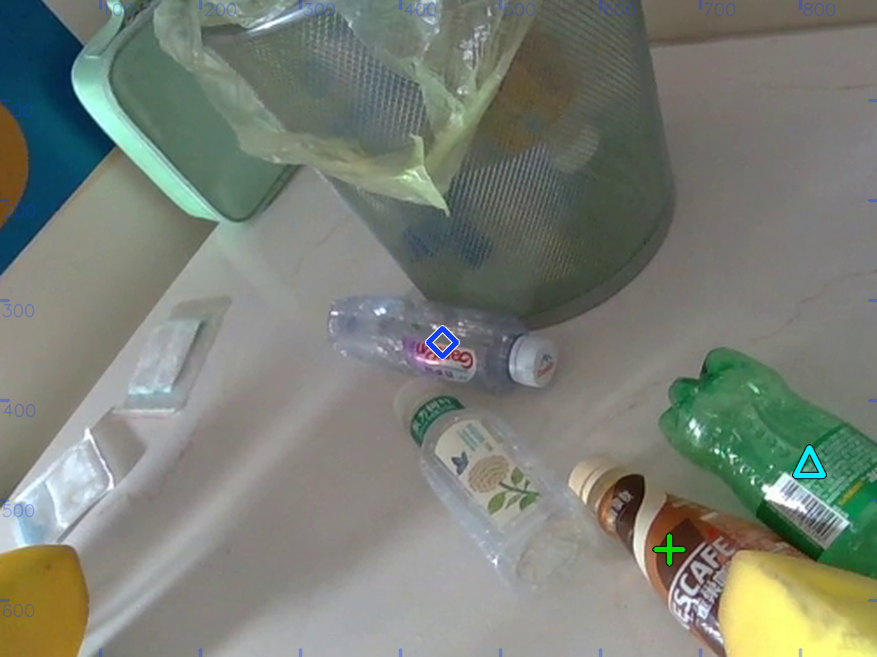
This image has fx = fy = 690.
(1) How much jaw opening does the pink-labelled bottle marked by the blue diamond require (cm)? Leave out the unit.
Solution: 4.9
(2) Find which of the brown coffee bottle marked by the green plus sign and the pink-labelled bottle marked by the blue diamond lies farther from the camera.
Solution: pink-labelled bottle
